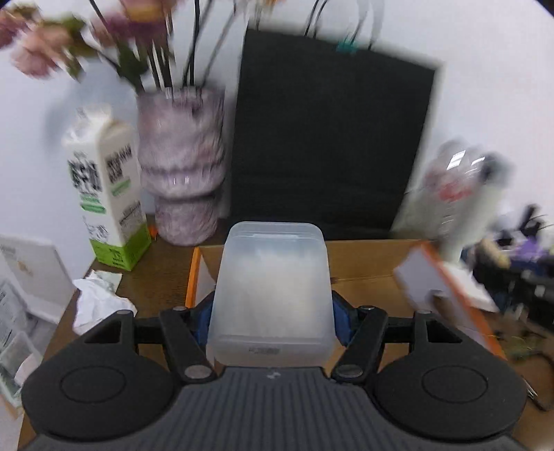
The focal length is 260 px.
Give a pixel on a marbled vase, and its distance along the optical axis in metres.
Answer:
(184, 167), 0.314 metres

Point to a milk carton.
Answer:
(104, 194)

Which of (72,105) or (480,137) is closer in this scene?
(72,105)

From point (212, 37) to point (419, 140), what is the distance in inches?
13.10

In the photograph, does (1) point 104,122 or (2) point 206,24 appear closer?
(1) point 104,122

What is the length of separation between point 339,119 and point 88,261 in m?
0.703

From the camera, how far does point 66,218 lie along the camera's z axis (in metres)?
0.501

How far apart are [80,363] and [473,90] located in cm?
59.8

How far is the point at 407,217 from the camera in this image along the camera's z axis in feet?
1.294

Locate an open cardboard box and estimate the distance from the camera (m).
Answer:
(364, 257), 0.350 m

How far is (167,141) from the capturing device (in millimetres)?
289

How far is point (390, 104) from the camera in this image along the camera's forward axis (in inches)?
10.74

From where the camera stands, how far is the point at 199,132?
299 mm

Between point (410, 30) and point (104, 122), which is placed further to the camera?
point (410, 30)

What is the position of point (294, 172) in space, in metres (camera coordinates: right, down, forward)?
(0.025, -0.079, 0.329)

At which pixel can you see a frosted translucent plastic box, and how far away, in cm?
[272,295], 12.1 cm

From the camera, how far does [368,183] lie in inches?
13.21

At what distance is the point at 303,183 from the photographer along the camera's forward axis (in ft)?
1.110

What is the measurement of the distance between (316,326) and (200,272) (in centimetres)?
20.2

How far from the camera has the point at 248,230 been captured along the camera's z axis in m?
0.149

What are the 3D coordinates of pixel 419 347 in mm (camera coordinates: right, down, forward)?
(44, 35, 65)

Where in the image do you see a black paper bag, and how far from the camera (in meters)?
(329, 146), 0.310 meters
